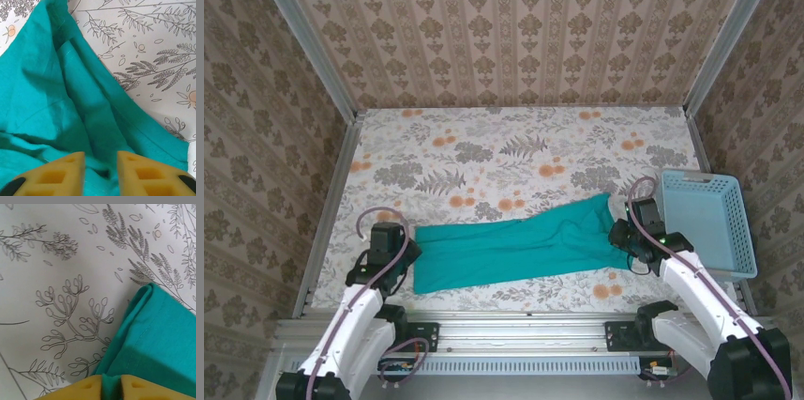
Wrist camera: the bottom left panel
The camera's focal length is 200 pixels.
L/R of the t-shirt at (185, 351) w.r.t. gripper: Right.
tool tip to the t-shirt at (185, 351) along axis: 5.2 centimeters.
